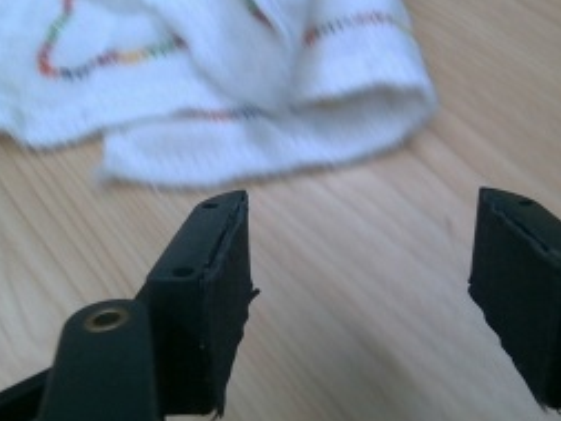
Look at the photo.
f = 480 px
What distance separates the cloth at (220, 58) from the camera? 16.7 cm
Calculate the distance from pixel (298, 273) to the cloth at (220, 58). 7.9 cm
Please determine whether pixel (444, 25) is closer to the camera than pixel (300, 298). no
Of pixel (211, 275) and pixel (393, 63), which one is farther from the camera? pixel (393, 63)
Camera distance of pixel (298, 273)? 14.4 cm
